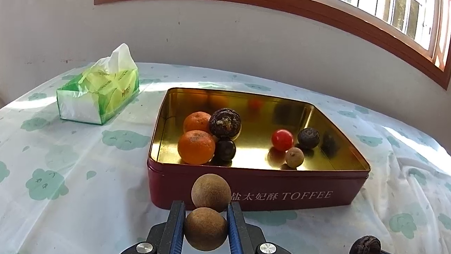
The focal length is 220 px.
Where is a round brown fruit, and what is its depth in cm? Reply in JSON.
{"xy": [204, 224], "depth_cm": 10.4}
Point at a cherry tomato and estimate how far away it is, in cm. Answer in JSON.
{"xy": [282, 139], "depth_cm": 27.0}
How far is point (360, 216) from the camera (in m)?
0.193
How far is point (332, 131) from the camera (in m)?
0.266
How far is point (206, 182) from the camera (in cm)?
12.2
